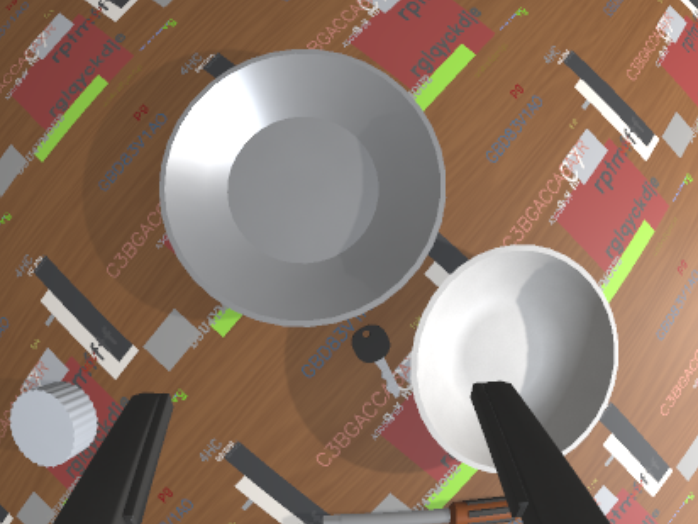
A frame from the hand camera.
What's the along-axis gap between the gripper tips and the cap?
A) 191 millimeters
B) 93 millimeters
B)
Give the two-axis move, ignoring depth, that centers the gripper on the cap.
A) left 143 millimeters, then down 113 millimeters
B) left 143 millimeters, then up 113 millimeters
C) right 143 millimeters, then down 113 millimeters
D) right 143 millimeters, then up 113 millimeters
A)
Tell me how much farther the gripper must advance to line up with the bowl at (519, 341).
A) 192 millimeters
B) 132 millimeters
C) 280 millimeters
D) 91 millimeters
B)
Which direction along each gripper axis, and how far, to get the fingertips on the screwdriver?
A) left 76 millimeters, then up 165 millimeters, then forward 75 millimeters
B) left 76 millimeters, then down 165 millimeters, then forward 75 millimeters
C) right 76 millimeters, then down 165 millimeters, then forward 75 millimeters
D) right 76 millimeters, then up 165 millimeters, then forward 75 millimeters
C)
Distance between end-effector fingertips and the plate at (302, 187)?
A) 179 millimeters
B) 89 millimeters
C) 360 millimeters
A)
